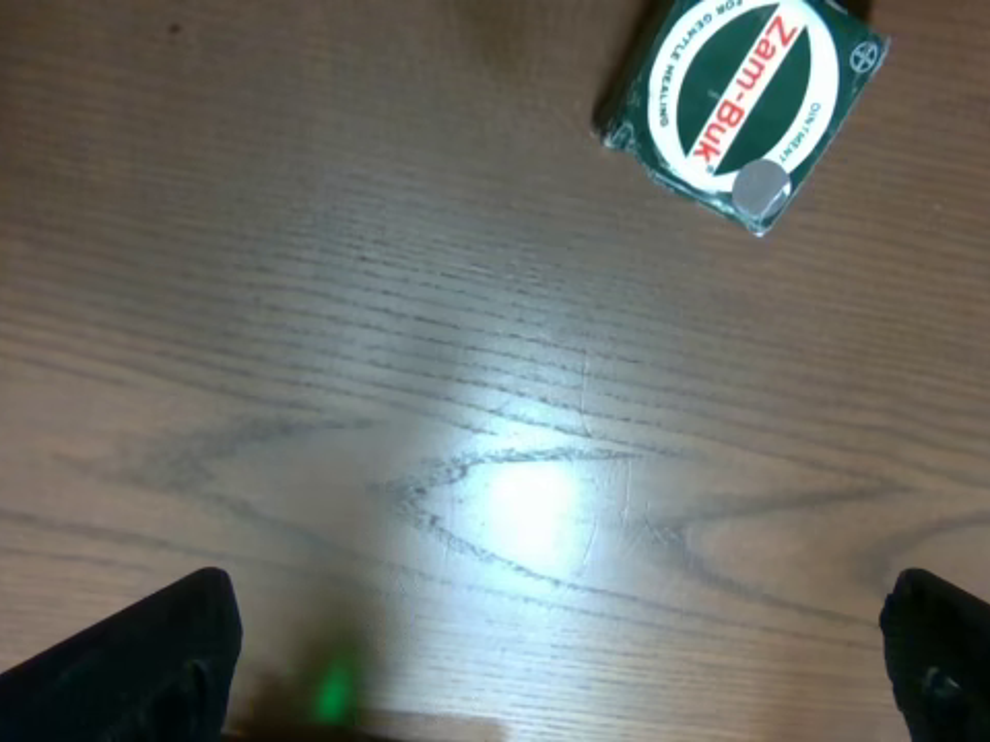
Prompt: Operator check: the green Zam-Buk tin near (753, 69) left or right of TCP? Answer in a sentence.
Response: From the hand's current position, the green Zam-Buk tin near (753, 69) is to the right.

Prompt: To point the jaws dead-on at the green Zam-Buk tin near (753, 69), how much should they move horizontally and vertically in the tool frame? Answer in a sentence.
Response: Move the gripper 5.6 centimetres to the right and 6.6 centimetres up.

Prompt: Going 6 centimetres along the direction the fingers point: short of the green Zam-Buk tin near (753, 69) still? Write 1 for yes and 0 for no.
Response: 1

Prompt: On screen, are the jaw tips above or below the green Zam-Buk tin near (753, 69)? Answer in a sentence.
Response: In the picture, the jaw tips are below the green Zam-Buk tin near (753, 69).

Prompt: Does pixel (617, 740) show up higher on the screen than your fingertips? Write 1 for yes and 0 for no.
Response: 0.

